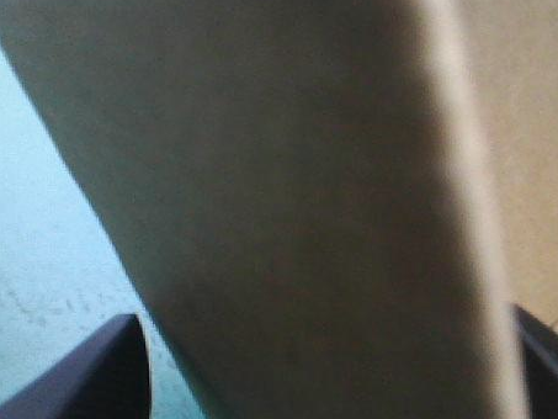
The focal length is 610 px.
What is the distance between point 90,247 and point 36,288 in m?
0.045

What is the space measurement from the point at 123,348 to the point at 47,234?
14.39 inches

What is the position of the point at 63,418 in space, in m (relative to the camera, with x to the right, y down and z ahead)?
(-0.029, 0.028, 0.085)

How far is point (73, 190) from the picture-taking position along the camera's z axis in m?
0.464

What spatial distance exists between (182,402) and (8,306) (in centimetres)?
13.4

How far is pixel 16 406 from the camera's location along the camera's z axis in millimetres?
86

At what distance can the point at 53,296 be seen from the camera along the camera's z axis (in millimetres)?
427

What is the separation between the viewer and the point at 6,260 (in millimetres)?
430

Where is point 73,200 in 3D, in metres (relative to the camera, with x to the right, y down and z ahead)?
(-0.152, -0.007, 0.460)

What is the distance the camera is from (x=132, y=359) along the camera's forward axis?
11.0 centimetres

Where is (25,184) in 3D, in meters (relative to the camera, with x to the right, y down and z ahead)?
(-0.185, -0.019, 0.457)

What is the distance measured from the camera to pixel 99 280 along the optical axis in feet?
1.438

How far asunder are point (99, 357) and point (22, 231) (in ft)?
1.229

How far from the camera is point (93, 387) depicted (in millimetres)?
94

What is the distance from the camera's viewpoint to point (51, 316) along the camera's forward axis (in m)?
0.421

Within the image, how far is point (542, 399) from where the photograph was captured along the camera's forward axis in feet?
0.298
